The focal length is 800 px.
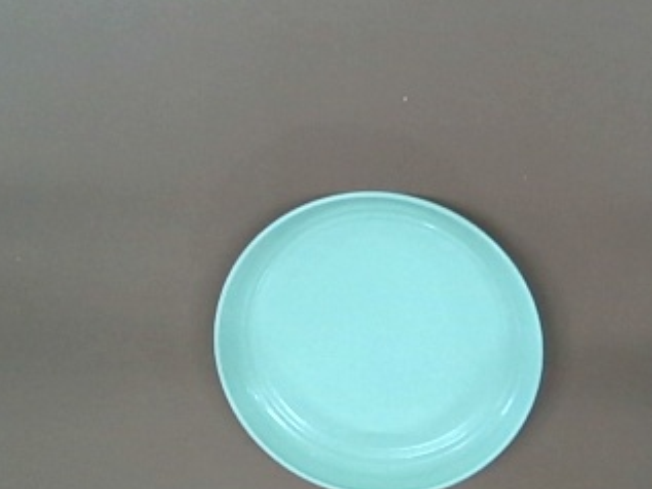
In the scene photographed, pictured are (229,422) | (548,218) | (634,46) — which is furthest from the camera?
(229,422)

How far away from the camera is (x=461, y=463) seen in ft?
1.60

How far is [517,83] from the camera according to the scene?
1.452 feet

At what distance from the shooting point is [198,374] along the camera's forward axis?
527 mm

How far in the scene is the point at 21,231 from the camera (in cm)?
52.3

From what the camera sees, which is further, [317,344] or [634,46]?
[317,344]

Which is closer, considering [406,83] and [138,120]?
[406,83]

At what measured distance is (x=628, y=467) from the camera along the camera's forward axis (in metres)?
0.49

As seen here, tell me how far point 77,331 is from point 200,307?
8.8 cm

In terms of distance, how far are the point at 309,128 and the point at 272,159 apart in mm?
29

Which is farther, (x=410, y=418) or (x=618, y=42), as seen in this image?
(x=410, y=418)

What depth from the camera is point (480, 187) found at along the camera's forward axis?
0.46m

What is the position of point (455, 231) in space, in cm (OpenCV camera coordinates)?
(7.5, -0.7, 45.7)

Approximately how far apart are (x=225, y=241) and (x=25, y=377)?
17.6cm

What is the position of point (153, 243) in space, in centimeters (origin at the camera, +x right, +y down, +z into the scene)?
(-10.7, 0.0, 50.9)

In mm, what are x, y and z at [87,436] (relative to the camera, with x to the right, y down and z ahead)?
(-163, 133, 556)

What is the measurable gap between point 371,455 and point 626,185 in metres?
0.23

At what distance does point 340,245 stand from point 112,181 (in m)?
0.15

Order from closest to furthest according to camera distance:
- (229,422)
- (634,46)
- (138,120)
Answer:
(634,46)
(138,120)
(229,422)

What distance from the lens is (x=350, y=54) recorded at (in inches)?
17.96

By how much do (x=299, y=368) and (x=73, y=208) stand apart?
0.17 metres

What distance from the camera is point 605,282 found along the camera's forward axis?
0.46m

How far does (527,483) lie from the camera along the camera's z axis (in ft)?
1.65
